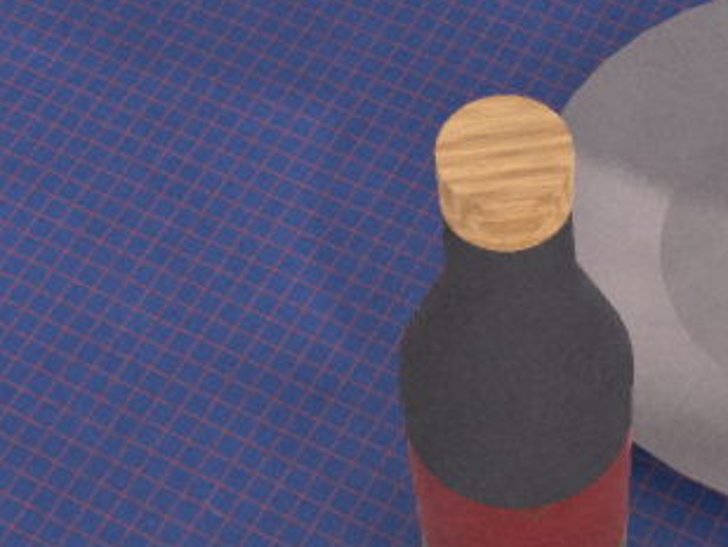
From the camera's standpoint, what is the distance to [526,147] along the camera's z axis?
451 millimetres

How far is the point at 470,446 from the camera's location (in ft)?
1.68

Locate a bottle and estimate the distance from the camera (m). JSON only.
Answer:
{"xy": [517, 404], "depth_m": 0.501}

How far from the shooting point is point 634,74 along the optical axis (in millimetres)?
726

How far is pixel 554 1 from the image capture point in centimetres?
76.7

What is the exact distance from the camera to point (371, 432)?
0.68m

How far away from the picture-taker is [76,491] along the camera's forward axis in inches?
26.63
